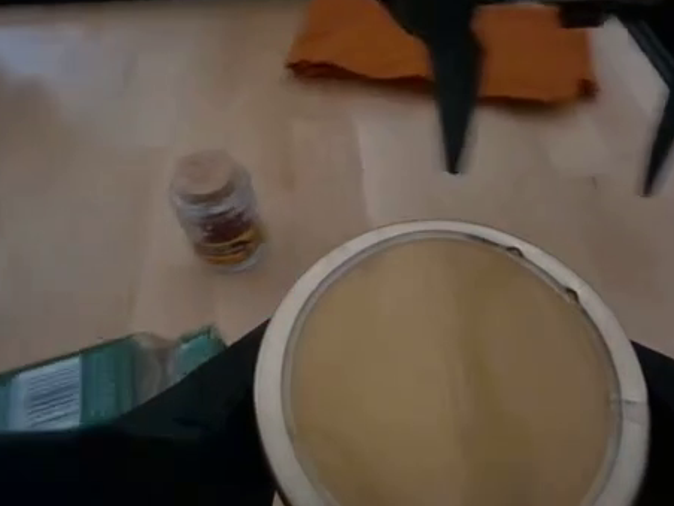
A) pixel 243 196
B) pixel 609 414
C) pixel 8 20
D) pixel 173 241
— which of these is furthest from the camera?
pixel 8 20

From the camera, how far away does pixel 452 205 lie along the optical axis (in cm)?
29.2

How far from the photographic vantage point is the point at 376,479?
0.220ft

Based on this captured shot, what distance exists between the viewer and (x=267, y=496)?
82 millimetres

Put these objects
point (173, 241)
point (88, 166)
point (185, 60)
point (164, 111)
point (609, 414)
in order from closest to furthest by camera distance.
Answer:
point (609, 414) < point (173, 241) < point (88, 166) < point (164, 111) < point (185, 60)

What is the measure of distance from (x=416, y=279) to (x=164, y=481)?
0.048 metres

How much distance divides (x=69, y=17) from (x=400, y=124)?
314 mm

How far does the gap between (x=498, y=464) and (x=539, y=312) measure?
25 mm

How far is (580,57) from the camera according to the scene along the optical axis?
35.0 centimetres

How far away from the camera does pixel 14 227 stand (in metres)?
0.307

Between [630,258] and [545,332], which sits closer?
[545,332]

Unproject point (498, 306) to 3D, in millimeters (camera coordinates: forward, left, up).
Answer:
(77, -27, -9)

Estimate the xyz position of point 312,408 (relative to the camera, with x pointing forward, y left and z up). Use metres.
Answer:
(0.073, 0.003, -0.023)

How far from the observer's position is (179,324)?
0.261 metres

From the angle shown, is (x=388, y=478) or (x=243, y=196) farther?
(x=243, y=196)

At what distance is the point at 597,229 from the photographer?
0.274 m

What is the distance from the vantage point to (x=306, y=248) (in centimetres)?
28.3

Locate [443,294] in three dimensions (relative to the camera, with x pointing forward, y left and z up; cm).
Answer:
(8.0, -1.8, -0.7)

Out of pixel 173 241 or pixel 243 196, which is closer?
pixel 243 196

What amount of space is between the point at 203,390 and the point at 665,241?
28.9 cm

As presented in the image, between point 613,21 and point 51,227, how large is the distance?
46.3cm

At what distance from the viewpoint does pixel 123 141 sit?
1.135 feet

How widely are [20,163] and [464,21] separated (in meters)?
0.298
